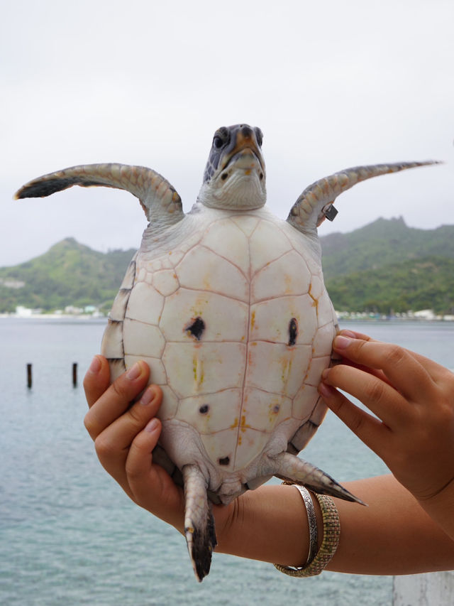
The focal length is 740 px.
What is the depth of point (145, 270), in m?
0.54
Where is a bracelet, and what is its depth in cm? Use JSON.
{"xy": [325, 542], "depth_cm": 60.7}
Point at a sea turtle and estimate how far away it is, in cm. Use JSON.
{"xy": [225, 323], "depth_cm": 51.0}
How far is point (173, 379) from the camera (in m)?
0.51
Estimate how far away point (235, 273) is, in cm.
52.0
